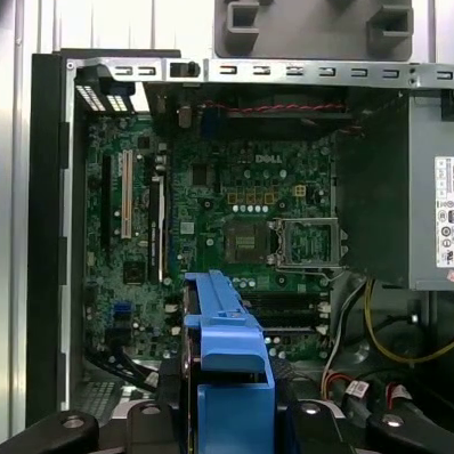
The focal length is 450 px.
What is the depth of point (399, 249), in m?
0.327
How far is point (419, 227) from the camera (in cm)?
31.5
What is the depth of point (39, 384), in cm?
28.8
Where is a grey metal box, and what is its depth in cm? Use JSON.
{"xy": [386, 185], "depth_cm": 35.2}
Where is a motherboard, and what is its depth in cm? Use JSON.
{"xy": [180, 204], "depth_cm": 45.2}
